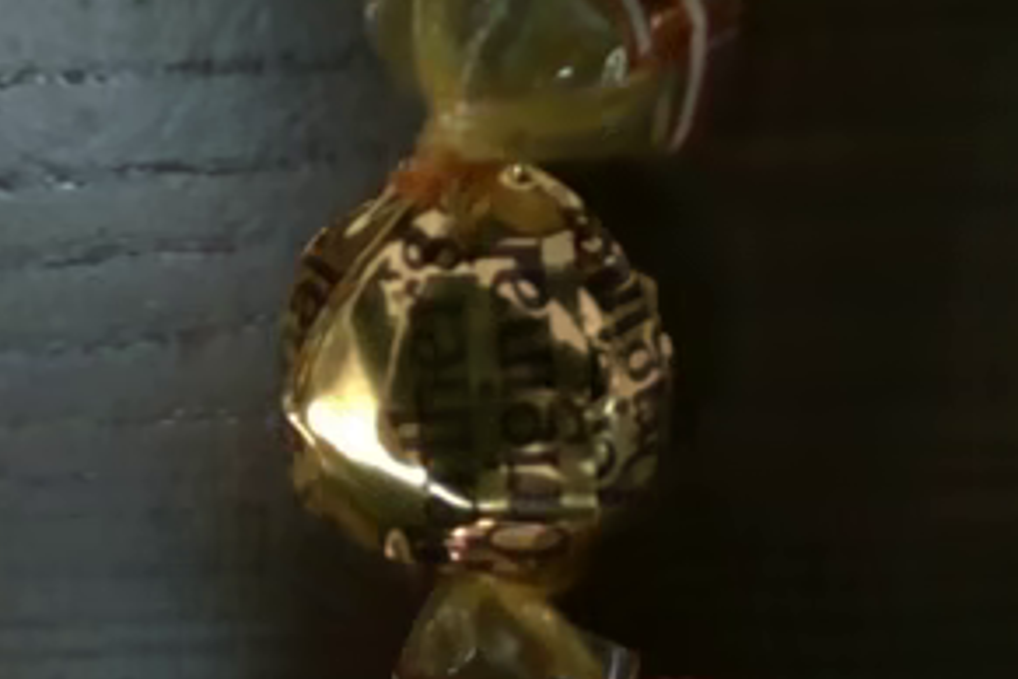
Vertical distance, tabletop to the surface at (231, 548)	0.00 meters
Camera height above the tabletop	0.07 meters
